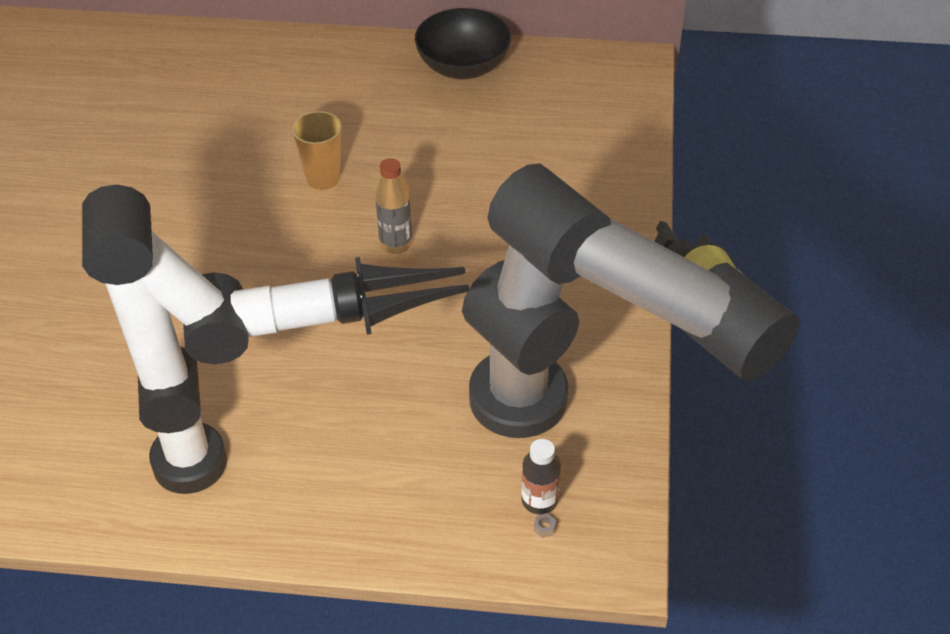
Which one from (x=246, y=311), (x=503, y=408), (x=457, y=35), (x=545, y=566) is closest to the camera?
(x=246, y=311)

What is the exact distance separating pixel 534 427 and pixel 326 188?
58.2cm

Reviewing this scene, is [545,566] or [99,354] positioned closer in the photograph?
[545,566]

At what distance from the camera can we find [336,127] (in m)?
2.090

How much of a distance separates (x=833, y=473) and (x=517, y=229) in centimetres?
119.1

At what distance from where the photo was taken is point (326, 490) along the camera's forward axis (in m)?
1.751

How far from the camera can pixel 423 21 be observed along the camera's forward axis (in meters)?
2.323

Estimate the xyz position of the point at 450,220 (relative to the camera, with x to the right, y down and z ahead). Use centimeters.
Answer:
(-3.7, -15.0, 208.2)

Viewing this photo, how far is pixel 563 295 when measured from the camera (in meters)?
1.976

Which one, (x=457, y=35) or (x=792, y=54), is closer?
(x=457, y=35)

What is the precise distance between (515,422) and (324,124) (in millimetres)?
620

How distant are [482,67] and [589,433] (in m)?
0.739

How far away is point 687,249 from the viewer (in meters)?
1.768

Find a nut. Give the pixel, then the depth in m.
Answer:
[545, 520], 1.710 m

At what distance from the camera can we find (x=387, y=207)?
6.437ft

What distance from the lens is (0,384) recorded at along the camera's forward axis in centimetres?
187.4

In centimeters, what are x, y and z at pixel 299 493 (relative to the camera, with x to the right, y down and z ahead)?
(-22.9, 23.0, 174.8)

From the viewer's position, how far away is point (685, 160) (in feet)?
10.211
